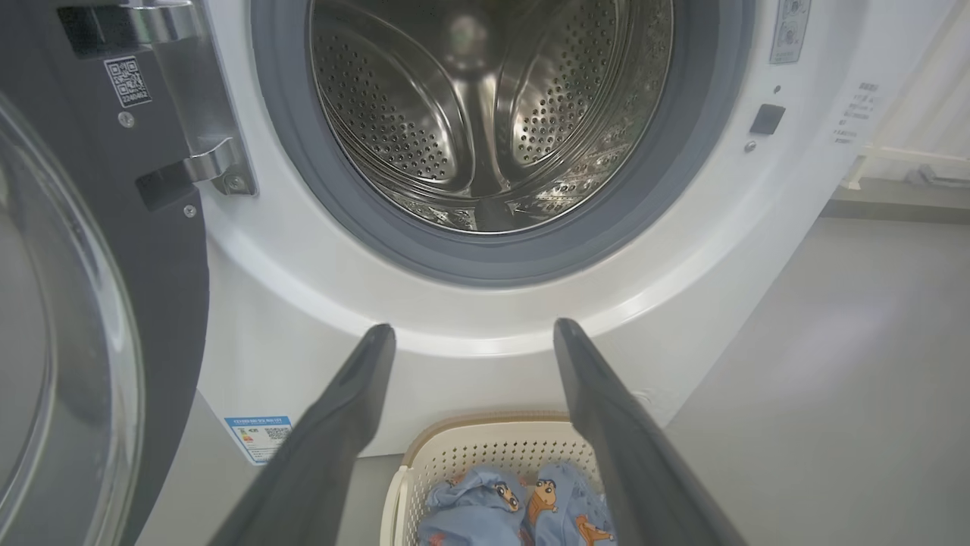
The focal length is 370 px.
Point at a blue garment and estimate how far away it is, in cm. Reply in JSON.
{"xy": [476, 505], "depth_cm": 37.2}
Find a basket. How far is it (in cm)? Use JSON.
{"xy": [513, 442], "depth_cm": 43.8}
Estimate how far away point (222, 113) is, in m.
0.224
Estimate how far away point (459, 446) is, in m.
0.424
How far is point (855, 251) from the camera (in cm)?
113.0
